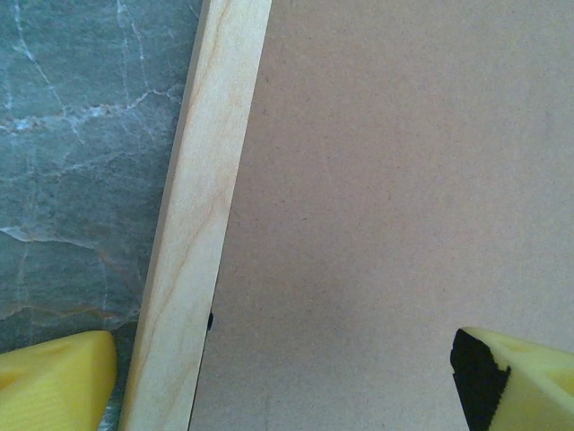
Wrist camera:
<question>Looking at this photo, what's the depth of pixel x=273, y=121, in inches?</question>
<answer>Pixel x=273, y=121 sits about 4.3 inches away.</answer>
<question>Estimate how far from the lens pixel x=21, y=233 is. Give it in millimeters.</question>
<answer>83 millimeters.</answer>
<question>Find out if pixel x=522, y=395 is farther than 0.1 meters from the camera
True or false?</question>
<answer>False</answer>
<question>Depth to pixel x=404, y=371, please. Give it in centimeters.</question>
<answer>About 13.3 centimeters.</answer>
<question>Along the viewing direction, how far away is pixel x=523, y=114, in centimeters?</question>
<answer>I'd estimate 16.0 centimeters.</answer>
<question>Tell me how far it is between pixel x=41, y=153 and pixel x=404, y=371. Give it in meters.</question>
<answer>Close to 0.136 meters.</answer>
